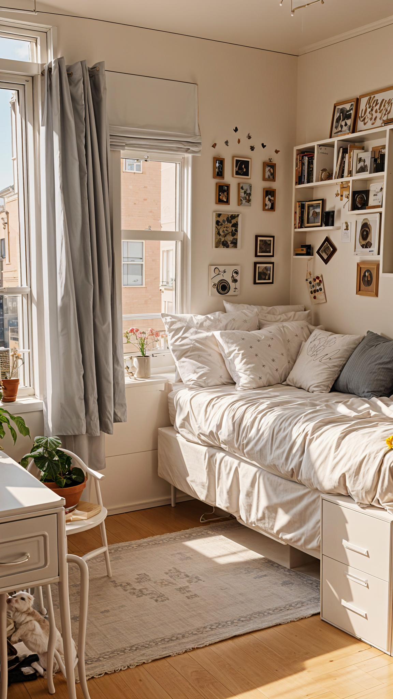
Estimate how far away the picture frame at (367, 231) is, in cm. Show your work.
Opposite edges: (367, 213), (365, 254)
Physical size ≈ 23.8 cm
Apparent size = √((367 − 365)² + (254 − 213)²) = 41 px
Focal length ≈ 610 px
Depth = focal length × physical size ÷ apparent size = 610 × 23.8 ÷ 41 = 354.1 cm
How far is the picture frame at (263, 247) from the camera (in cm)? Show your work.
Opposite edges: (264, 234), (264, 257)
Physical size ≈ 15.0 cm
Apparent size = 257 − 234 = 23 px
Depth = focal length × physical size ÷ apparent size = 610 × 15.0 ÷ 23 = 397.8 cm
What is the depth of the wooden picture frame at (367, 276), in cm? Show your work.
Opposite edges: (369, 261), (367, 296)
Physical size ≈ 20.8 cm
Apparent size = √((369 − 367)² + (296 − 261)²) = 35 px
Depth = focal length × physical size ÷ apparent size = 610 × 20.8 ÷ 35 = 362.5 cm
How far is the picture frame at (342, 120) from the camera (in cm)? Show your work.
Opposite edges: (356, 97), (329, 137)
Physical size ≈ 29.6 cm
Apparent size = √((356 − 329)² + (137 − 97)²) = 48 px
Depth = focal length × physical size ÷ apparent size = 610 × 29.6 ÷ 48 = 376.2 cm
